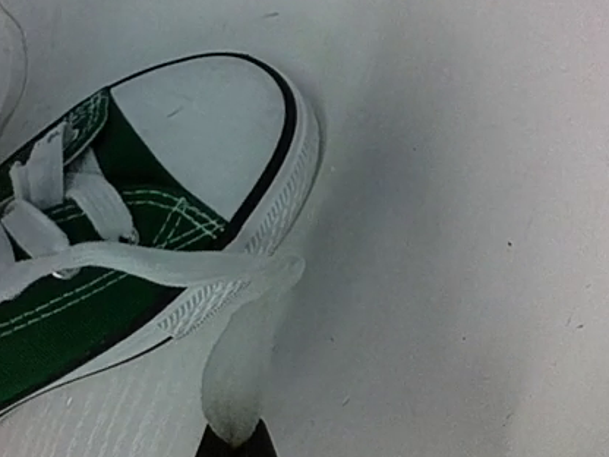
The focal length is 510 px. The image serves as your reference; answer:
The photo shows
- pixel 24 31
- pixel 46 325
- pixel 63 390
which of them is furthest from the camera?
pixel 24 31

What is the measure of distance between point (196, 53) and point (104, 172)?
0.273ft

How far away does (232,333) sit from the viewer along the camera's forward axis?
17.2 cm

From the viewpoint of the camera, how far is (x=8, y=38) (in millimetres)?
210

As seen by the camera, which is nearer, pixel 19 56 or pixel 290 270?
pixel 290 270

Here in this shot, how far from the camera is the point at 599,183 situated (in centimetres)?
17.9

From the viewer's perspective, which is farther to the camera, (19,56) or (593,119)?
(19,56)

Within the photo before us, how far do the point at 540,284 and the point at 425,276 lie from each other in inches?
1.75

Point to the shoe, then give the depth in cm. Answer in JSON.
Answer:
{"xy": [31, 314], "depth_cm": 12.0}

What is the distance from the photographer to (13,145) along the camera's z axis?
0.194 meters

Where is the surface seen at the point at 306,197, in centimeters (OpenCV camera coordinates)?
(0.1, -1.1, 18.3)

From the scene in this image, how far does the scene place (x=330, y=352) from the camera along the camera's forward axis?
0.556 ft

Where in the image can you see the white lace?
(237, 363)

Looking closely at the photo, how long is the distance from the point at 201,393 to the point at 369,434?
2.34 inches

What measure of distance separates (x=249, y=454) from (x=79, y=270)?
73mm

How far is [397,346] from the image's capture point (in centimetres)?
16.9

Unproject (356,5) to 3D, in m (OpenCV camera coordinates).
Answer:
(0.024, -0.096, 0.203)

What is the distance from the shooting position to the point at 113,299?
0.130 m

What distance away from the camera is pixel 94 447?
16.3cm
